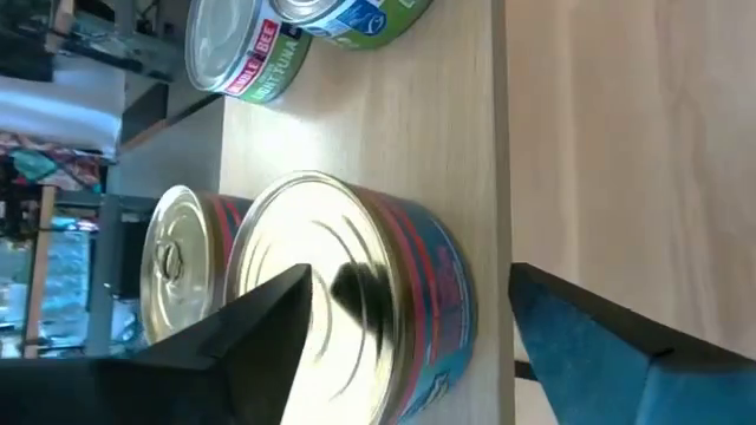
[request] Please state the horizontal and vertical adjustment that aligns the gripper's axis with the silver lid at x=221, y=19. [millimeters]
[reply] left: 93 / up: 84
[request] How much reach is still needed along the approach axis to get level with the silver lid at x=221, y=19? [millimeters]
[reply] 124
[request] Are the gripper and the salmon tin at x=195, y=222 aligned to within 47 mm?
[reply] No
[request] Distance from the jaw tips to the salmon tin at x=195, y=222 along the approach axis? [millimeters]
[reply] 64
